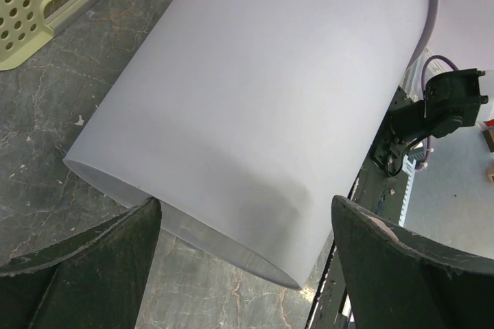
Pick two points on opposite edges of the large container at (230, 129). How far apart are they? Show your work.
Actual span ≈ 15.5 cm
Edge pixels: (146, 40), (367, 150)
Span in pixels = √((367 − 146)² + (150 − 40)²) = 247 px
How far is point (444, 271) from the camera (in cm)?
6.3
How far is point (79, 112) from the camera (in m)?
0.298
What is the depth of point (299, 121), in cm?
15.8
